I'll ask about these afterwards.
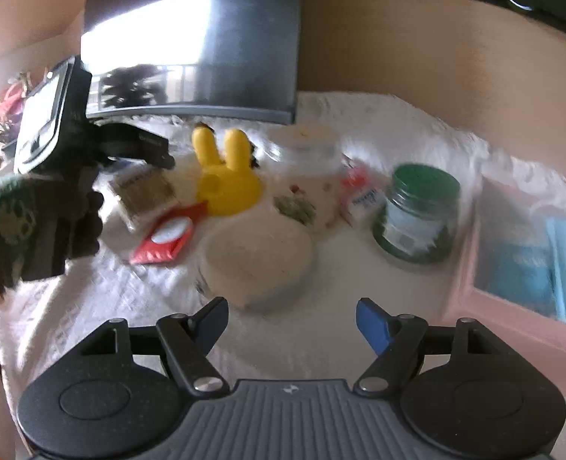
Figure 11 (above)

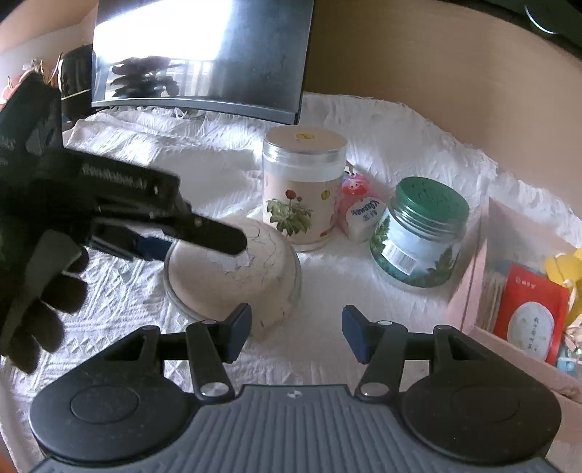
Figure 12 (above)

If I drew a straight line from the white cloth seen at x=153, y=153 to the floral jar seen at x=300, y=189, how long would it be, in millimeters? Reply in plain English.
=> The floral jar seen at x=300, y=189 lies at a distance from the white cloth seen at x=153, y=153 of about 234 mm.
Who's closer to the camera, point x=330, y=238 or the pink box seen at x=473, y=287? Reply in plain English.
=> Between point x=330, y=238 and the pink box seen at x=473, y=287, the one closer to the camera is the pink box seen at x=473, y=287.
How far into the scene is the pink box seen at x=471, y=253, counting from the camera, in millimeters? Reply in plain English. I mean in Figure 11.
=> Seen from the camera, the pink box seen at x=471, y=253 lies at a depth of 163 mm.
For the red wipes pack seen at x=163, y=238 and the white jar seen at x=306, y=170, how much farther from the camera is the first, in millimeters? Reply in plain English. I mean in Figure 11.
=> Relative to the white jar seen at x=306, y=170, the red wipes pack seen at x=163, y=238 is further back by 43 mm.
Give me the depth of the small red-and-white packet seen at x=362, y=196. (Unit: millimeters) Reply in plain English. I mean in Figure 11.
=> Relative to the camera, the small red-and-white packet seen at x=362, y=196 sits at a depth of 293 mm.
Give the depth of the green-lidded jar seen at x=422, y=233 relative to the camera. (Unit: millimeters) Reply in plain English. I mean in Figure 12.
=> The green-lidded jar seen at x=422, y=233 appears at a camera distance of 188 mm.
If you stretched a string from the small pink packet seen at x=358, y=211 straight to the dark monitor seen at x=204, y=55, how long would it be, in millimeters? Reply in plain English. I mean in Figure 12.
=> In the real scene, the small pink packet seen at x=358, y=211 and the dark monitor seen at x=204, y=55 are separated by 324 mm, point to point.
